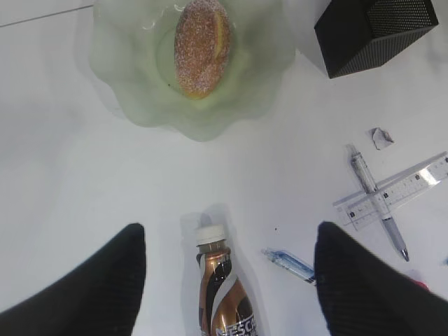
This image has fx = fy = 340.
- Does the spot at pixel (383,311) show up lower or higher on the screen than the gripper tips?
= lower
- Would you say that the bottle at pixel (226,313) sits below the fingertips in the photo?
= yes
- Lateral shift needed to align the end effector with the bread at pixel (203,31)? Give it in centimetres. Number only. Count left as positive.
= +2.6
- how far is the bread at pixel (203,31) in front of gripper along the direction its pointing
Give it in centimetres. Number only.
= 28.2
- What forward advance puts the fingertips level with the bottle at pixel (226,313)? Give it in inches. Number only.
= 6.3
